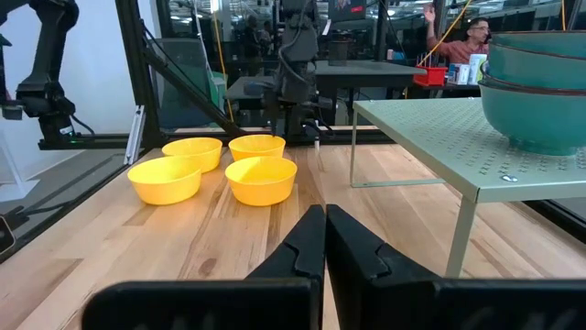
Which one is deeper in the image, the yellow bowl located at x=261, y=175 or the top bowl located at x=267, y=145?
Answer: The top bowl.
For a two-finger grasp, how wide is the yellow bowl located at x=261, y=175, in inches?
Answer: Roughly 4.0 inches.
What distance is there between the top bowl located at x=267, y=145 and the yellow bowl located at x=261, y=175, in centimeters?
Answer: Roughly 12.0 centimeters.
